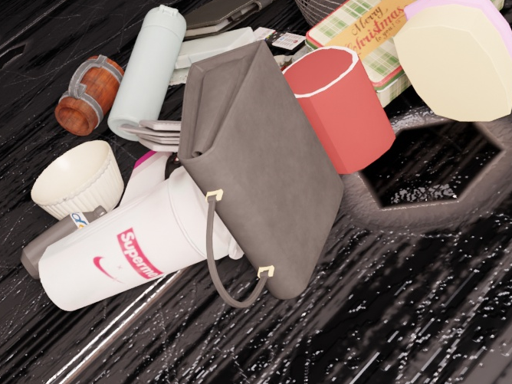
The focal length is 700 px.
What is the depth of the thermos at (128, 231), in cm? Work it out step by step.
Opposite edges: (49, 299), (207, 204)
True size across the line of sight ≈ 18.2 cm
Apparent size = √((207 - 49)² + (299 - 204)²) = 184 px
Depth = focal length · true size / apparent size = 700 · 18.2 / 184 = 69.2 cm
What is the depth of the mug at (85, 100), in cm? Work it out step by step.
Opposite edges: (110, 58), (69, 132)
True size across the line of sight ≈ 13.2 cm
Apparent size = √((110 - 69)² + (132 - 58)²) = 85 px
Depth = focal length · true size / apparent size = 700 · 13.2 / 85 = 108.7 cm
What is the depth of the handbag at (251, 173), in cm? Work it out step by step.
Opposite edges: (229, 50), (296, 296)
True size across the line of sight ≈ 20.8 cm
Apparent size = √((296 - 229)² + (296 - 50)²) = 255 px
Depth = focal length · true size / apparent size = 700 · 20.8 / 255 = 57.1 cm
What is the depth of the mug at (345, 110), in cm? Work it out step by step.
Opposite edges: (312, 51), (374, 161)
True size across the line of sight ≈ 12.7 cm
Apparent size = √((374 - 312)² + (161 - 51)²) = 126 px
Depth = focal length · true size / apparent size = 700 · 12.7 / 126 = 70.6 cm
